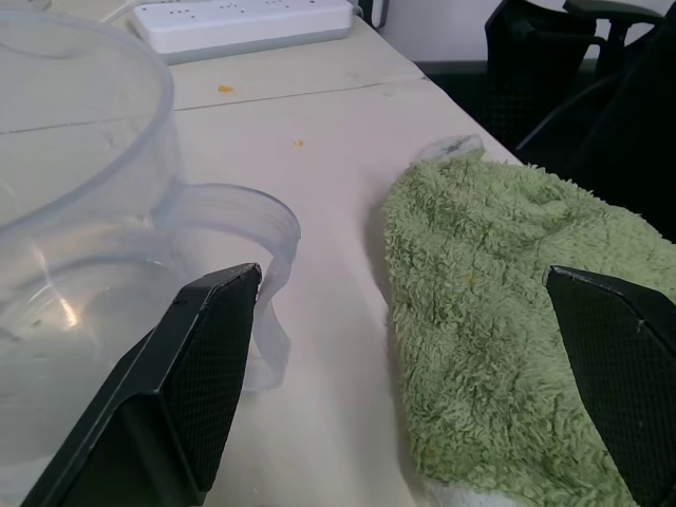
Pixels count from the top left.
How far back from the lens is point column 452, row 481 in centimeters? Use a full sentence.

The estimated depth of point column 452, row 481 from the camera is 11.9 cm.

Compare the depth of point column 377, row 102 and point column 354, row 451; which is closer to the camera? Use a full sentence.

Between point column 377, row 102 and point column 354, row 451, the one more in the foreground is point column 354, row 451.

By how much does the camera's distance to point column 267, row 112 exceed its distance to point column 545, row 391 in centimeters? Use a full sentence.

Measured from the camera, point column 267, row 112 sits behind point column 545, row 391 by 14.8 cm.

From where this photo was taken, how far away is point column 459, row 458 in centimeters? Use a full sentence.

From the viewpoint of this photo, point column 459, row 458 is 12.3 cm away.

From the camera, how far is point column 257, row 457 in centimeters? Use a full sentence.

Point column 257, row 457 is at a depth of 13.4 cm.

